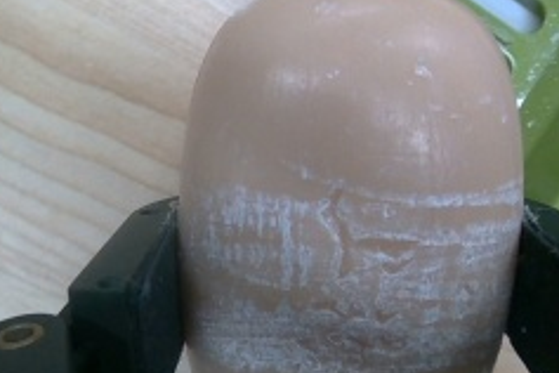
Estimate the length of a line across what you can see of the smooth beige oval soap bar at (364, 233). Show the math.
True size ≈ 5.0 cm
Edges: (180, 233), (517, 233)
Apparent size = 517 - 180 = 337 px
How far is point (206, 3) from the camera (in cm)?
14.4
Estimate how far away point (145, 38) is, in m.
0.15
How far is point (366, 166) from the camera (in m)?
0.06
